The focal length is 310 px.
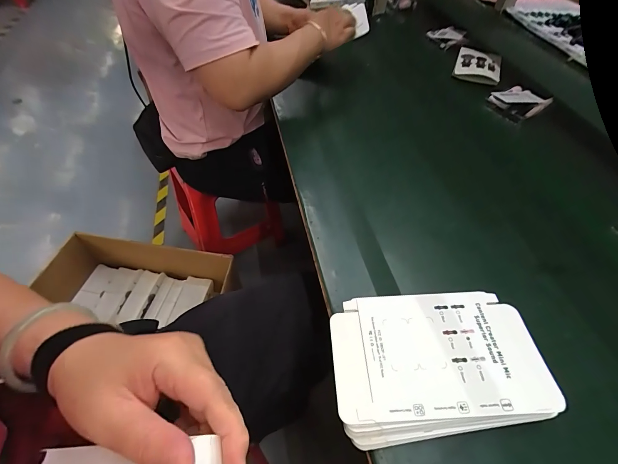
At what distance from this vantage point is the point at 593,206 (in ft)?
1.60

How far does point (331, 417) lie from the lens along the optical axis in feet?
2.56

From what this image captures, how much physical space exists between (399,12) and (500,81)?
506 millimetres

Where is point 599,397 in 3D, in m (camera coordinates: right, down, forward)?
(0.308, 0.177, 0.328)

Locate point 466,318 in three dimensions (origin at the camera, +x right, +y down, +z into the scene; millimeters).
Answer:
(161, 89, 316)

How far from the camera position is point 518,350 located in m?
0.30

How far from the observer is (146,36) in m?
0.56

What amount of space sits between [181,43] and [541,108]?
2.260 feet

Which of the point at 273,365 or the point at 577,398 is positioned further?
the point at 273,365

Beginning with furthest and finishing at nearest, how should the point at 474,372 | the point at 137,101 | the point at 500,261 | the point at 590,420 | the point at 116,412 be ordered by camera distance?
the point at 137,101 → the point at 500,261 → the point at 590,420 → the point at 474,372 → the point at 116,412

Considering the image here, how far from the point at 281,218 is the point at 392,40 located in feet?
2.64

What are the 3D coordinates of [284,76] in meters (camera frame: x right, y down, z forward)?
(-0.047, -0.301, 0.597)

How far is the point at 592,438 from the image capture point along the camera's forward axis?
304 millimetres

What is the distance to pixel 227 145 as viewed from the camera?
77.3 centimetres

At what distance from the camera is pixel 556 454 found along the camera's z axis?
297 mm

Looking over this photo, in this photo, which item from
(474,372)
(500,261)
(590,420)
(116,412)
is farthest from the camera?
(500,261)

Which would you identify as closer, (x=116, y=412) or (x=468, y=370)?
(x=116, y=412)

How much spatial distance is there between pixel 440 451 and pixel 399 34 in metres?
1.01

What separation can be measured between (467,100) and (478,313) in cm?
55.7

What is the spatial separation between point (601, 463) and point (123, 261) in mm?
1224

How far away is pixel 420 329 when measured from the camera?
0.31 meters

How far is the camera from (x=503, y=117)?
65.5cm

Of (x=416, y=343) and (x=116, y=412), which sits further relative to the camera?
(x=416, y=343)
